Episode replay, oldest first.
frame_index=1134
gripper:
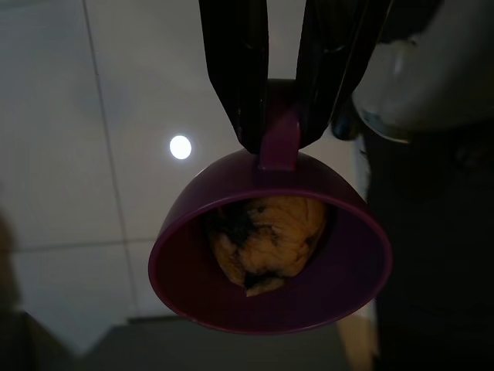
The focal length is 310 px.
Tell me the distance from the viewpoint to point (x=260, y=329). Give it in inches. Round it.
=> Roughly 6 inches from the viewpoint.
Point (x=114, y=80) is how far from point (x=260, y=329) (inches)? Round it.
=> Straight line: 26 inches.
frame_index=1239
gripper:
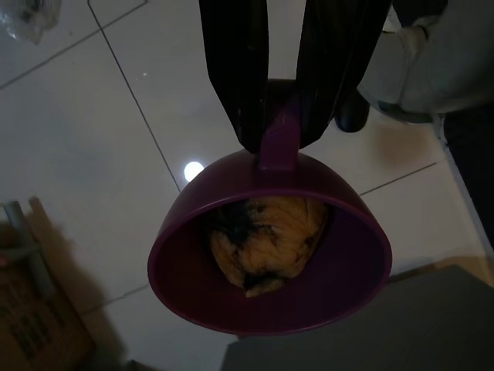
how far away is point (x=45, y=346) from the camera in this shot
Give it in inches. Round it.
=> Maybe 25 inches.
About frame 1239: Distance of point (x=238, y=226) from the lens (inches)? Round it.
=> I'd say 5 inches.
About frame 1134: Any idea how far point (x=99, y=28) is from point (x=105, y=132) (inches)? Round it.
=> I get 9 inches.
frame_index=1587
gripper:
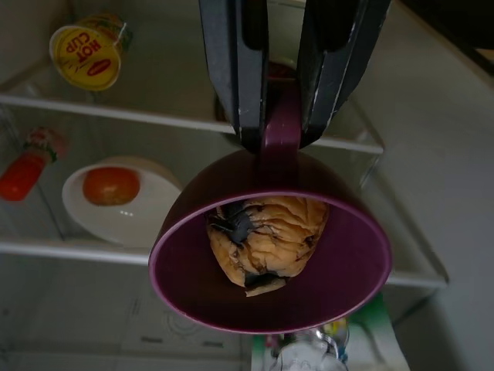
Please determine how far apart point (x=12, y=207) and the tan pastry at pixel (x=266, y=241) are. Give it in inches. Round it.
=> About 13 inches apart.
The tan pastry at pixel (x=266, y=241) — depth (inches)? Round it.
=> 5 inches.
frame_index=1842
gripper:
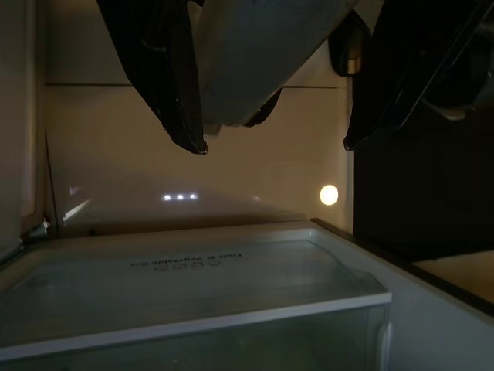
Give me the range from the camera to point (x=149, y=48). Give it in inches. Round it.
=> It's 3 inches away.
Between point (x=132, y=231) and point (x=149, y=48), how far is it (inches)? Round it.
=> approx 19 inches
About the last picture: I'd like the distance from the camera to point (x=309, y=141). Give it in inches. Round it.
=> It's 23 inches away.
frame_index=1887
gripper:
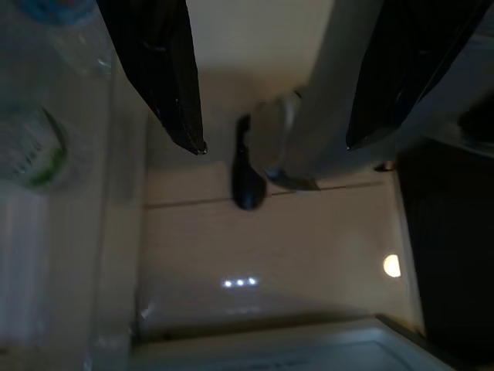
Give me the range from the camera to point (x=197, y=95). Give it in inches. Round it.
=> Approximately 4 inches.
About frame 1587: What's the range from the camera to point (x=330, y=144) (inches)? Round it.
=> The camera is 14 inches from point (x=330, y=144).
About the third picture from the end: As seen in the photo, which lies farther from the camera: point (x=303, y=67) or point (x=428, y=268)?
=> I'd go with point (x=428, y=268).
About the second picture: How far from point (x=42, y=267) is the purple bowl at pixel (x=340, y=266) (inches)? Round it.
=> Estimated: 30 inches.
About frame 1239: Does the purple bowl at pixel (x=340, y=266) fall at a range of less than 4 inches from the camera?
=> no
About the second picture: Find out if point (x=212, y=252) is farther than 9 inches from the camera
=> no
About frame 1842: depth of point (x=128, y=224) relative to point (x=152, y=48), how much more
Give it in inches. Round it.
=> About 18 inches further away.
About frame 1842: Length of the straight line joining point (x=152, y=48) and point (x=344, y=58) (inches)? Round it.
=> That's roughly 24 inches.
